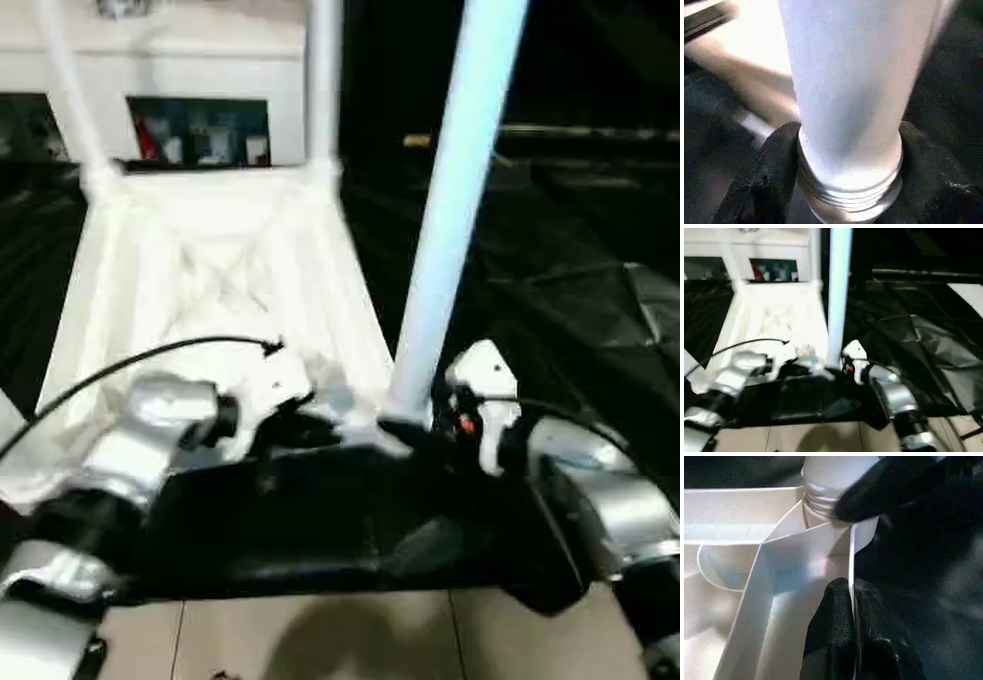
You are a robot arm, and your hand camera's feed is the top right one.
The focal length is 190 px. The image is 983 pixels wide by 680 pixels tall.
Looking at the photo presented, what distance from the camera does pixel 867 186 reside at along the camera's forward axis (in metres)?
0.076

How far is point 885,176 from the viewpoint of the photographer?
0.076 metres
